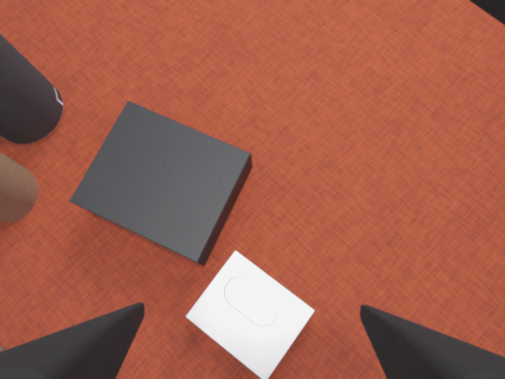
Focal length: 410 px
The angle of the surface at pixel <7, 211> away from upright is 3°.
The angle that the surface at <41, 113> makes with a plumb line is 0°.
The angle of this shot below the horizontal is 75°.
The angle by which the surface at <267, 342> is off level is 0°.
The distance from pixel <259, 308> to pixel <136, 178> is 14.3 cm.
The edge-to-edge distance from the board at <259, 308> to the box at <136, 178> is 1.4 cm.
